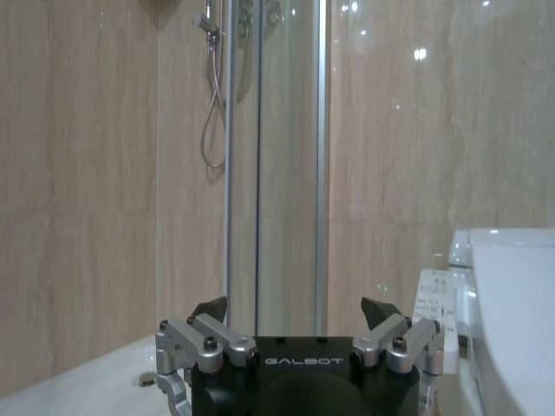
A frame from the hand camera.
The z-distance from the camera to the surface at (391, 205) is 883mm.
The distance from the camera to the surface at (82, 167) comes out to 1072mm.
The surface at (74, 129) is more remote from the camera than the surface at (225, 388) by 928mm.
The estimated depth of the surface at (126, 319) from the camera is 1240mm.
The estimated depth of the surface at (363, 139) from the camera is 923mm.
The surface at (466, 70) has a depth from the camera of 796mm.
